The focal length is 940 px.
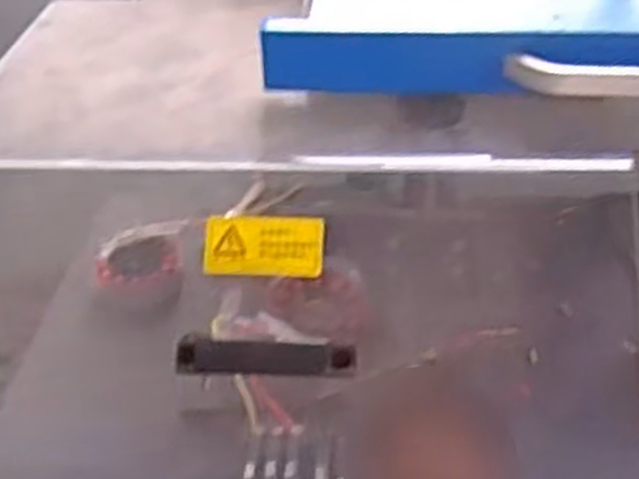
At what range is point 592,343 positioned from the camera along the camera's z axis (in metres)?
0.914

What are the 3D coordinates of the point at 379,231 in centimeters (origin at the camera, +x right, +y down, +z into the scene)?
(5.6, -0.8, 87.5)

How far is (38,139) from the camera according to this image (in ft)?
2.086

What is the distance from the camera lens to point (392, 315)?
856 mm

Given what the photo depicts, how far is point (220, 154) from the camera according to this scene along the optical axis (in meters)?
0.628

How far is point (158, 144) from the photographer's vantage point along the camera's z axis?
624 millimetres

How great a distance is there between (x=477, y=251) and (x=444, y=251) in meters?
0.087

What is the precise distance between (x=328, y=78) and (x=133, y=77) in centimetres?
15.7

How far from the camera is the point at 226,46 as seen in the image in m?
0.749

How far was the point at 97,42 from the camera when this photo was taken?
2.498 feet

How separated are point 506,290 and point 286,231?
39.3 cm

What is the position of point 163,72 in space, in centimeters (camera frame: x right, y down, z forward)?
(-11.7, -12.7, 71.8)

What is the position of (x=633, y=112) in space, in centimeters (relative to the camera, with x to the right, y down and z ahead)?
(35.7, -14.4, 104.7)

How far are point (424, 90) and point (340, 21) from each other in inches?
2.98

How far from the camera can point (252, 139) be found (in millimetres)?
655

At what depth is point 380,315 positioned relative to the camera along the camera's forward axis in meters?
0.855

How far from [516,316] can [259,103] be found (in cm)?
38.1

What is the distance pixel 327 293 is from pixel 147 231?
25.1 cm

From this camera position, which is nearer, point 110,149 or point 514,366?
point 110,149
